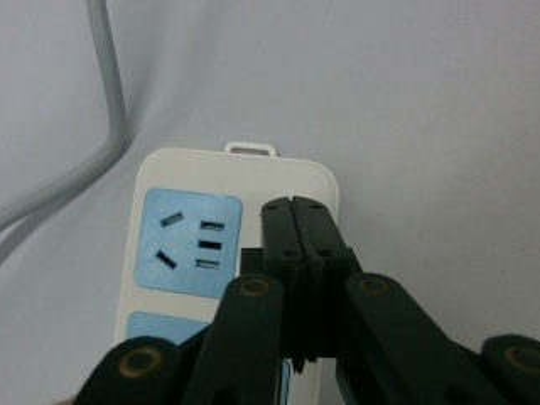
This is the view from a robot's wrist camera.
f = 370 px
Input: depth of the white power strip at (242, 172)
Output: It's about 123 millimetres away.
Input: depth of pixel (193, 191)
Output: It's about 124 millimetres away.
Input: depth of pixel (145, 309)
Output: It's about 122 millimetres away.
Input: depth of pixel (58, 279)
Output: It's about 157 millimetres away.
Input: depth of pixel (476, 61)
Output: It's about 147 millimetres away.
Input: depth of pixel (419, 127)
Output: It's about 147 millimetres away.
